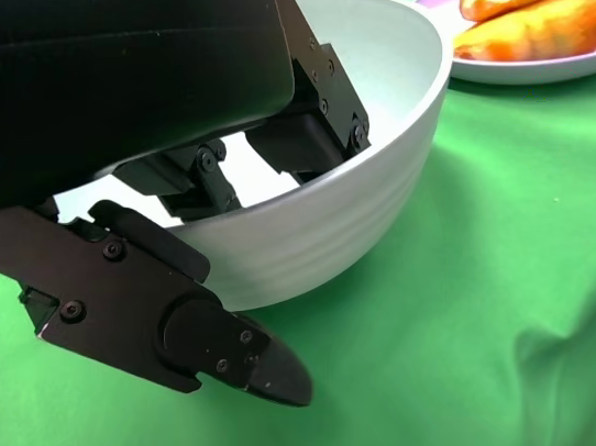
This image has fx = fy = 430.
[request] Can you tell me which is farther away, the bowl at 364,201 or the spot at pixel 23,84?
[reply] bowl at 364,201
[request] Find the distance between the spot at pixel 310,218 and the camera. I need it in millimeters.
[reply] 139
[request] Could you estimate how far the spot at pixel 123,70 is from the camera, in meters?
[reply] 0.077
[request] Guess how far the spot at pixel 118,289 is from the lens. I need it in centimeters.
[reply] 10.2
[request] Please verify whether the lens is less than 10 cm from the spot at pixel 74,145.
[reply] Yes.
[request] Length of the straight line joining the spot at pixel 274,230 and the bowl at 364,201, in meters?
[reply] 0.032
